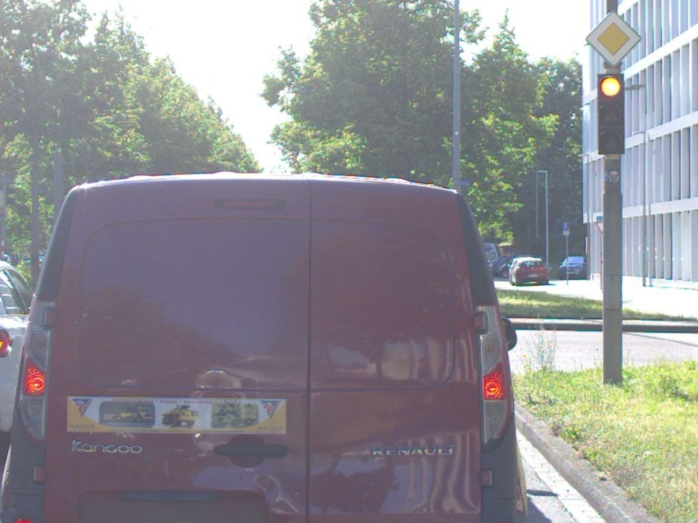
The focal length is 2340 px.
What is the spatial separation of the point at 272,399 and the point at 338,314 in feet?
1.12

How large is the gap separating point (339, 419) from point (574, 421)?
11.3m

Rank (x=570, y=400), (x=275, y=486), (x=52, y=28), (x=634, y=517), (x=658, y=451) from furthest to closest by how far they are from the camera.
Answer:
1. (x=52, y=28)
2. (x=570, y=400)
3. (x=658, y=451)
4. (x=634, y=517)
5. (x=275, y=486)

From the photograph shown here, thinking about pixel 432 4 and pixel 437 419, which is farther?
pixel 432 4

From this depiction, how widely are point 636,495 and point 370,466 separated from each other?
652 cm

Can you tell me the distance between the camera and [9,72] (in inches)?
2701

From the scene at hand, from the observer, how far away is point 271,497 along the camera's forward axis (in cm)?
746

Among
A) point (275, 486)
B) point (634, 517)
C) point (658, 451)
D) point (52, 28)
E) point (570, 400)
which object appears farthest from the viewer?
point (52, 28)

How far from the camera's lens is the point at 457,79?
217 ft

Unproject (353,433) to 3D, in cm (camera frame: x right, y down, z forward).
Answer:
(1, 54, 745)

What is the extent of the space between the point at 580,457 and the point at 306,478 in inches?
353

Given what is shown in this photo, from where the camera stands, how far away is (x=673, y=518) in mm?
12509

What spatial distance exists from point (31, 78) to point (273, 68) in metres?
7.08

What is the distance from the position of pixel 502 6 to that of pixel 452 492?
6263cm

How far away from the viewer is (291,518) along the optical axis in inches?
293

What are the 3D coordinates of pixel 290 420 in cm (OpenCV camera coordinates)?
(-19, 50, 748)

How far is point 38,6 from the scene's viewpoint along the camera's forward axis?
6904 cm

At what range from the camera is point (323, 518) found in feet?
24.5

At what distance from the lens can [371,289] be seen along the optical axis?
751 centimetres

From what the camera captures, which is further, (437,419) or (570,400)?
(570,400)

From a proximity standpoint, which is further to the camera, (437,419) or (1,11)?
(1,11)

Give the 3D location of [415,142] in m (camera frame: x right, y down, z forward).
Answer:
(1.87, -3.32, 65.80)

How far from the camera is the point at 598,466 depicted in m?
15.7
